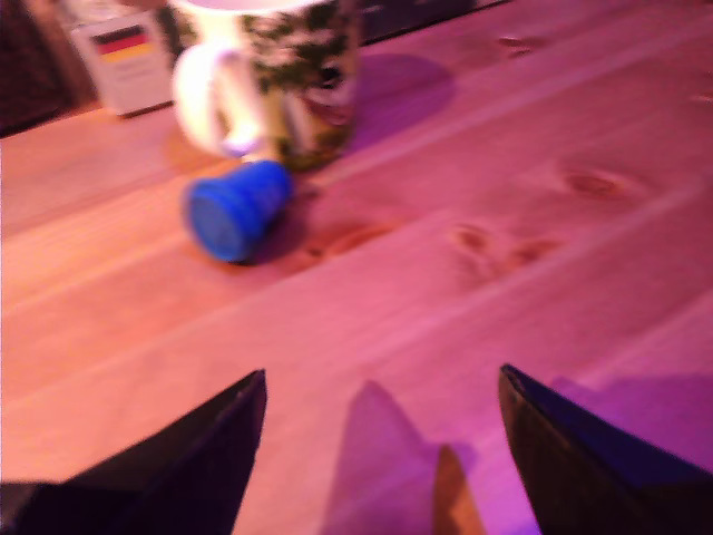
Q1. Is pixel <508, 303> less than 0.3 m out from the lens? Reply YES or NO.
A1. YES.

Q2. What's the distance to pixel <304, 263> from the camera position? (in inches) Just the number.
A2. 8.5

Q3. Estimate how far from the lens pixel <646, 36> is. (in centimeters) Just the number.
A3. 33.1

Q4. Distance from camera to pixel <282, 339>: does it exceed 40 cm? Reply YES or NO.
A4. NO.

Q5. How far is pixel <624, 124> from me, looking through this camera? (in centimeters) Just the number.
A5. 26.7

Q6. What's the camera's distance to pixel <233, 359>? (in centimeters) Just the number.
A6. 18.6

